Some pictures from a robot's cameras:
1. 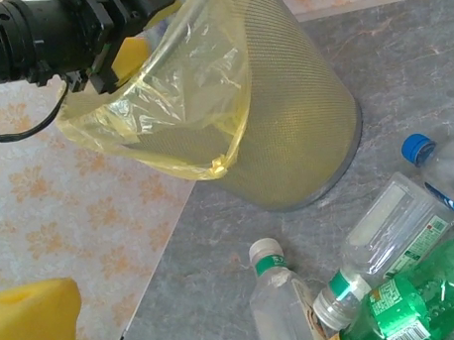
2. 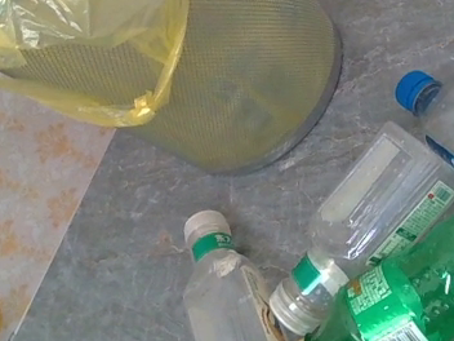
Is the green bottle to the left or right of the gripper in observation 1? right
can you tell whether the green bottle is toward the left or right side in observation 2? right
